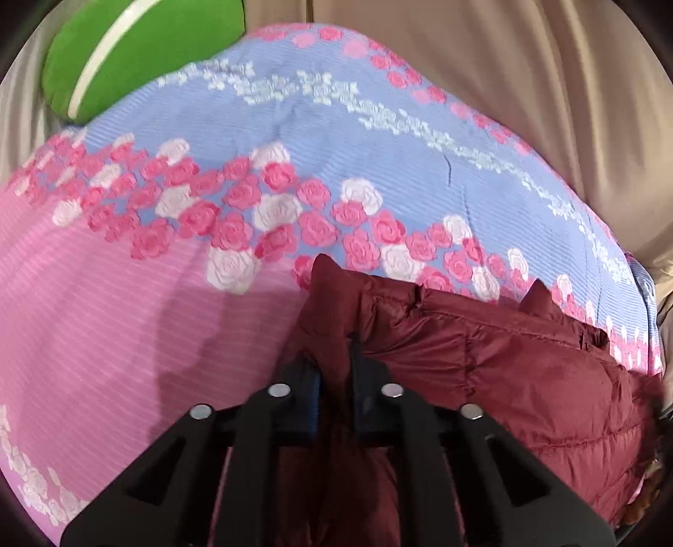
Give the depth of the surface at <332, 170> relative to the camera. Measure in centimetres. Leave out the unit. 22.9
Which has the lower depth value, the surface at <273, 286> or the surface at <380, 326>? surface at <380, 326>
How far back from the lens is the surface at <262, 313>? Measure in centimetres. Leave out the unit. 15.0
